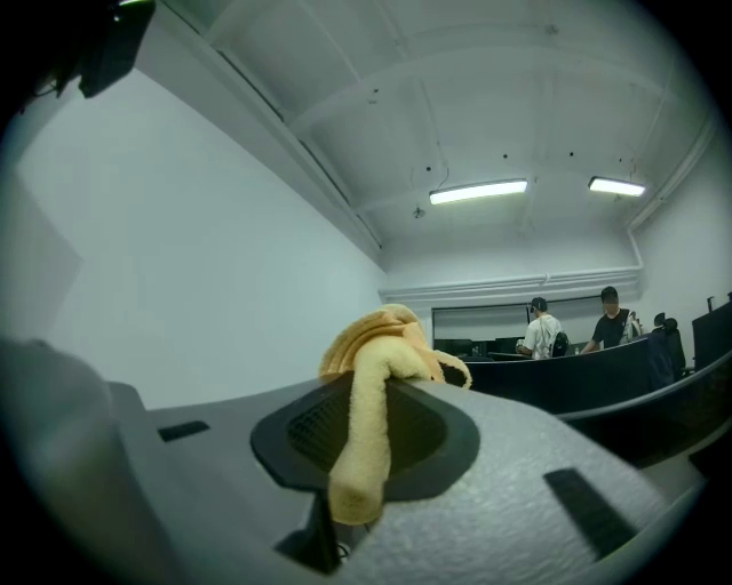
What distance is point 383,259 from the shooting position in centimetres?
369.6

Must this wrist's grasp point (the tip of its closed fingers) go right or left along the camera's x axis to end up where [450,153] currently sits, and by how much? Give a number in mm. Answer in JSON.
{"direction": "right", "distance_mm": 1100}

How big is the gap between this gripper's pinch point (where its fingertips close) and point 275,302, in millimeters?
1292

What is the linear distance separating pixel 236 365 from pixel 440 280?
3.117 m

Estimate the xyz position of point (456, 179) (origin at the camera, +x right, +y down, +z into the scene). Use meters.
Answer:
(1.334, -1.596, 2.157)

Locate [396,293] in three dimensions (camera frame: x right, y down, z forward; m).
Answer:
(0.529, 0.112, 3.104)

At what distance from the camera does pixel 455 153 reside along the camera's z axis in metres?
1.788

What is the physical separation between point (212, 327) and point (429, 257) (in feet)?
10.897

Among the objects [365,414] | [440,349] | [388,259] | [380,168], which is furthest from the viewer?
[388,259]

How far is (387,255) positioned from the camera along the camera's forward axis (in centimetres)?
368.3

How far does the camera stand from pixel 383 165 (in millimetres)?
2163

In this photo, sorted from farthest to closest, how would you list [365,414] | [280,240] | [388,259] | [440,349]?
[388,259]
[440,349]
[280,240]
[365,414]

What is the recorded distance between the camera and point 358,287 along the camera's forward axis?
8.038 feet

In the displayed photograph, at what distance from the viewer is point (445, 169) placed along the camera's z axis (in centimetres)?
204.7

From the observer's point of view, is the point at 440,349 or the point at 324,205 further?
the point at 440,349

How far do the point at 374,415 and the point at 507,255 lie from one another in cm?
351.1

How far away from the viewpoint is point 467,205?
2488 millimetres

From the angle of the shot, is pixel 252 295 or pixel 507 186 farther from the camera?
pixel 507 186

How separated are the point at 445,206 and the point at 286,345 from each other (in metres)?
3.021

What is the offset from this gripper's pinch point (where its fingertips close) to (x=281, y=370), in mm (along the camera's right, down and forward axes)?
(-632, 576, 1033)

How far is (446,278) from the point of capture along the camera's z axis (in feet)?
9.780

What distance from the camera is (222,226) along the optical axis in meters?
0.880

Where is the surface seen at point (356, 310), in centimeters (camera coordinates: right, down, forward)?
(-14.7, 31.1, 227.8)

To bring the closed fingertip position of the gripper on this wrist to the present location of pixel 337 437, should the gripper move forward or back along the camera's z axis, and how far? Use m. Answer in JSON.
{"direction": "back", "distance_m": 0.022}

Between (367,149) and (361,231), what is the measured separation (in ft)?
4.852

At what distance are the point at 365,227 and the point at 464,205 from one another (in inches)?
72.23

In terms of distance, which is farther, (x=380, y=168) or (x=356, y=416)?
(x=380, y=168)
